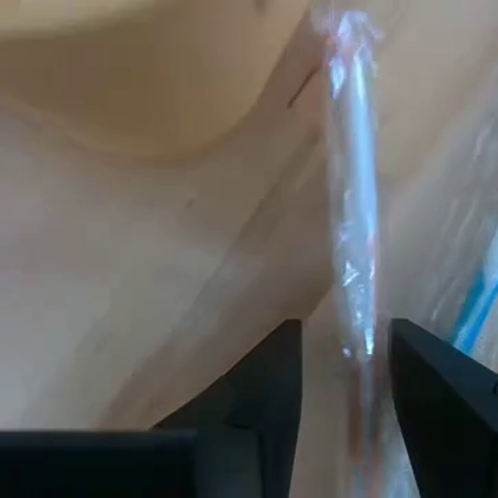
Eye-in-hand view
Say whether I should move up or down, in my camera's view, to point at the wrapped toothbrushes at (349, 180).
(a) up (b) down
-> a
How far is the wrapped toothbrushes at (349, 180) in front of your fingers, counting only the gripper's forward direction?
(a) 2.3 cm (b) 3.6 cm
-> a
